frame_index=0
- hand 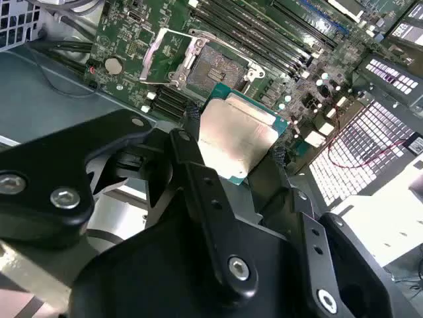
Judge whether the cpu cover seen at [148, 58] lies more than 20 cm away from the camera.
Yes
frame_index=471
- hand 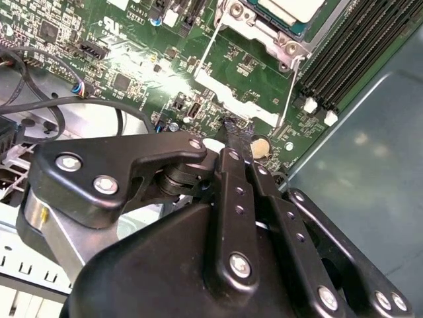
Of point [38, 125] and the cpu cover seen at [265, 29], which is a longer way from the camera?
Point [38, 125]
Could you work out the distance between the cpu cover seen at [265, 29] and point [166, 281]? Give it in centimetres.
17.0 cm
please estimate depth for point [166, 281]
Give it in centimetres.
5.7 cm
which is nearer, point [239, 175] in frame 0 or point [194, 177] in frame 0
Point [194, 177] in frame 0
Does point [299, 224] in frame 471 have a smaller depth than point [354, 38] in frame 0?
Yes
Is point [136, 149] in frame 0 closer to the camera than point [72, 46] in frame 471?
Yes
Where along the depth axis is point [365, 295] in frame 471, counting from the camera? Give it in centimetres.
8.2 cm
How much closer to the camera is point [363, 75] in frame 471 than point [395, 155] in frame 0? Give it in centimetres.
4.4 cm
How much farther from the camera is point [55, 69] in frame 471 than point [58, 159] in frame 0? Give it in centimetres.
12.9 cm
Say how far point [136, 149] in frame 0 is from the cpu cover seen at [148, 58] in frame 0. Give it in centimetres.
18.9 cm
